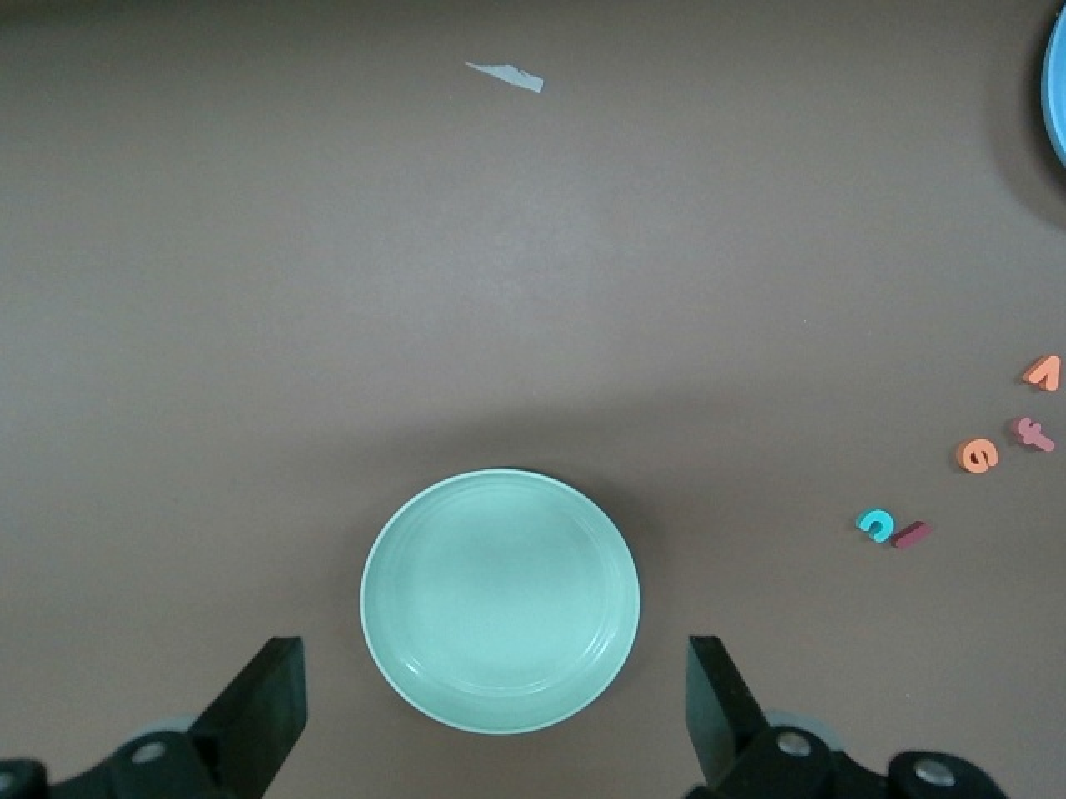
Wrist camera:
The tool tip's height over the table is 30.5 cm.
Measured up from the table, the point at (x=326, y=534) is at 0.0 cm.
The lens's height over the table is 46.1 cm.
